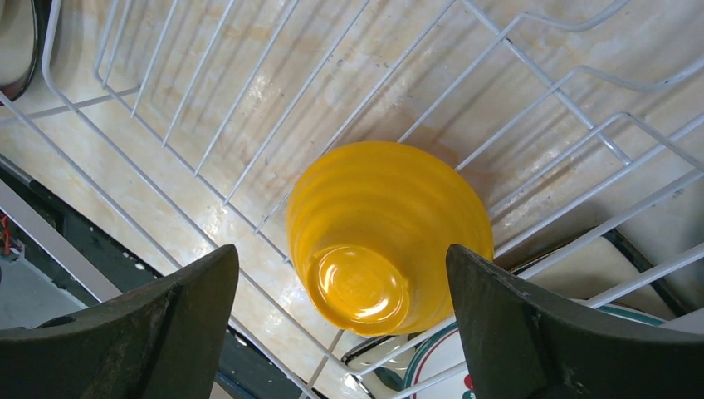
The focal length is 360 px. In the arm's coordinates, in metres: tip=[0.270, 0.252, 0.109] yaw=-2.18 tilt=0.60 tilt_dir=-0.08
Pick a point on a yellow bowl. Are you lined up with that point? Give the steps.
Yellow bowl: pixel (386, 224)
Where the gripper would land if it went straight down: (359, 230)
Error right in the picture: about 0.011 m
Error up in the picture: about 0.003 m
Picture right, in the arm's axes = (cos(yaw), sin(yaw)) = (cos(-2.18), sin(-2.18)) = (-0.572, -0.820)
Picture up, in the arm's axes = (-sin(yaw), cos(yaw)) = (0.820, -0.572)
Move = error right * picture right + error up * picture up = 0.011 * (-0.572, -0.820) + 0.003 * (0.820, -0.572) = (-0.004, -0.011) m
Target = tip + move = (0.270, 0.252) + (-0.004, -0.011) = (0.266, 0.241) m
Length of the move = sqrt((-0.004)^2 + (-0.011)^2) = 0.012 m
Lined up (within 0.02 m)? 0.012 < 0.02, so yes
